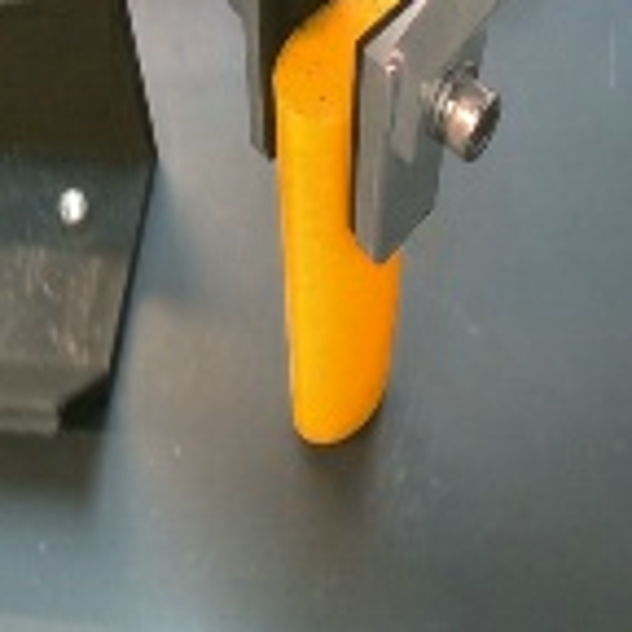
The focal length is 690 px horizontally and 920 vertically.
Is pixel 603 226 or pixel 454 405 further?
pixel 603 226

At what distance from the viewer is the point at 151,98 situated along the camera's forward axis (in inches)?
10.86

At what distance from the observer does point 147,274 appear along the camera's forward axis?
0.240m

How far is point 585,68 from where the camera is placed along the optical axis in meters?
0.283

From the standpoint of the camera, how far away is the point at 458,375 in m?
0.224

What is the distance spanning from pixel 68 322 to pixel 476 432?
13.4cm

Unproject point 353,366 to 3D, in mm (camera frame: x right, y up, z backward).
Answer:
(10, -10, -190)

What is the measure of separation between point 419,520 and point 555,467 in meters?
0.044

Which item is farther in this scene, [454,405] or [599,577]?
[454,405]

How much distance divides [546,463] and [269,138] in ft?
0.388

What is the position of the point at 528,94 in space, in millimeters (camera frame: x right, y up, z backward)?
(86, 67, -276)

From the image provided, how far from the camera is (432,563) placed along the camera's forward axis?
19.8 cm

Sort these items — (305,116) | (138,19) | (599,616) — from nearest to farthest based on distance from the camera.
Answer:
(305,116), (599,616), (138,19)

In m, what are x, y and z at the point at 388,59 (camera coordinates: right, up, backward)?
(0.012, 0.032, -0.113)

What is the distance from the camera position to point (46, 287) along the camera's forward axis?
22.9 centimetres

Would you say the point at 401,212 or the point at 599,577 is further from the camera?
the point at 599,577

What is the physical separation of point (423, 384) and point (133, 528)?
9.6 centimetres

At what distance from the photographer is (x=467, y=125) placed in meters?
0.110

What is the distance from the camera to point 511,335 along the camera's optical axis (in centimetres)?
22.9

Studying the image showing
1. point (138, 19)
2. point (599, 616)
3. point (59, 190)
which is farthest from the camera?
point (138, 19)

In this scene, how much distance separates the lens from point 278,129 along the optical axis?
141mm

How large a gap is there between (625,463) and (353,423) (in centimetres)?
8.4

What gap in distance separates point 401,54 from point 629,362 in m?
0.150
